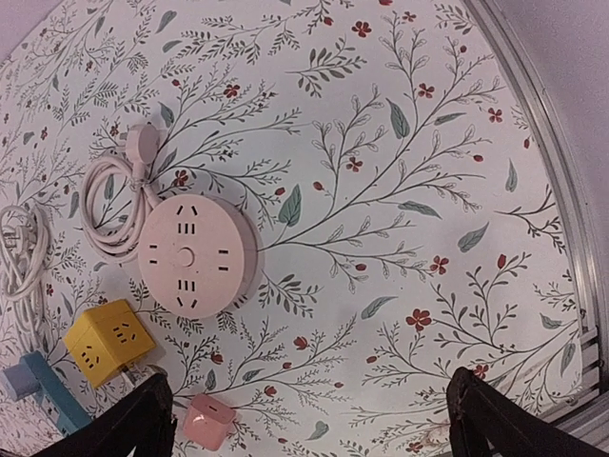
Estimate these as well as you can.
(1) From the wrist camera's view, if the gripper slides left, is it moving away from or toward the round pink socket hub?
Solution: toward
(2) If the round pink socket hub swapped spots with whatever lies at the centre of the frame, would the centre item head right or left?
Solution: left
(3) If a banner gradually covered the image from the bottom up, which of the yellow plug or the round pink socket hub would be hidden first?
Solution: the yellow plug
